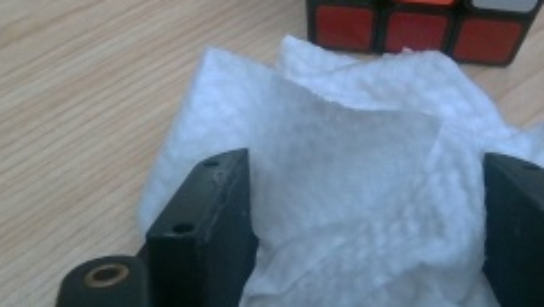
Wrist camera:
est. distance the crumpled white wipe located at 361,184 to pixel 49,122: 8.8 cm
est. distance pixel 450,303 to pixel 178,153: 6.2 cm
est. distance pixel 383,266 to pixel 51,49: 11.5 cm
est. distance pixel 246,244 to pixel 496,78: 8.2 cm
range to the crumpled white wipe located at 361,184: 8.9 cm
